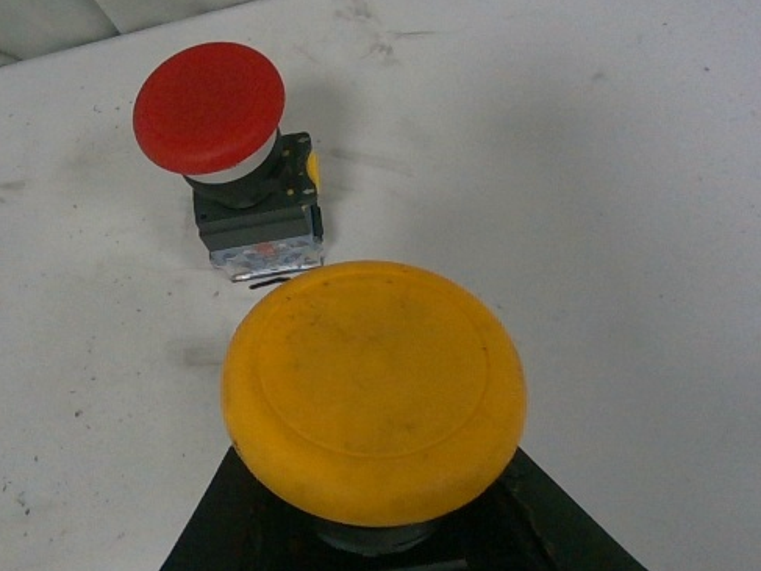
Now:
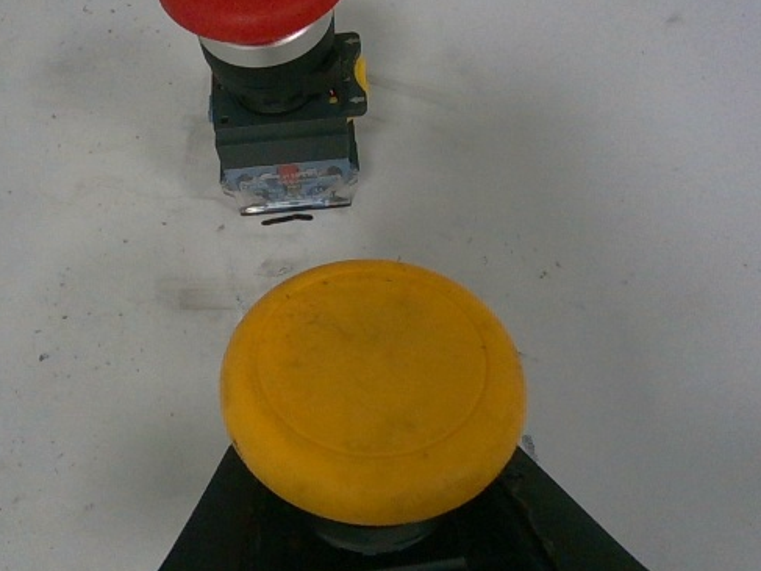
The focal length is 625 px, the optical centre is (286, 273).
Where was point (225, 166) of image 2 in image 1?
[211, 249]
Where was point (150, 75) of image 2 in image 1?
[152, 164]
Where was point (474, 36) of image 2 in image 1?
[424, 106]
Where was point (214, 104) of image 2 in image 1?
[195, 202]
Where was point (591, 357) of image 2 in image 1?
[529, 386]
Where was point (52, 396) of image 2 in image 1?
[87, 445]
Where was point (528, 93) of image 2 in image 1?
[472, 154]
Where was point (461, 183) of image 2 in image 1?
[416, 240]
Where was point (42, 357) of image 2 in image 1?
[77, 413]
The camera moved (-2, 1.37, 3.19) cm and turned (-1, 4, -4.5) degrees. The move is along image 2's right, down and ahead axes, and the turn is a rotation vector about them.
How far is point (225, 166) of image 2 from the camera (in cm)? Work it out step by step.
Same point in image 1: (211, 249)
Lens distortion: small
Corrected for the turn = (211, 249) rotated by (1, -4, 4.5) degrees = (169, 230)
Parallax in y = 230 − 166 = 64 px
Pixels from centre = 230 − 273 = -43 px
Depth = (focal length × move down − pixels from centre × move ahead) / parallax = (625 × 1.37 − (-43) × 3.19) / 64 = (856.25 − (-137.17)) / 64 = 993.42 / 64 = 15.5 cm
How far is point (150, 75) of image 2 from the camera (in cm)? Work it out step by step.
Same point in image 1: (152, 164)
Lens distortion: small
Corrected for the turn = (152, 164) rotated by (1, -4, 4.5) degrees = (115, 139)
Parallax in y = 139 − 75 = 64 px
Pixels from centre = 139 − 273 = -134 px
Depth = (focal length × move down − pixels from centre × move ahead) / parallax = (625 × 1.37 − (-134) × 3.19) / 64 = (856.25 − (-427.46)) / 64 = 1283.71 / 64 = 20.1 cm
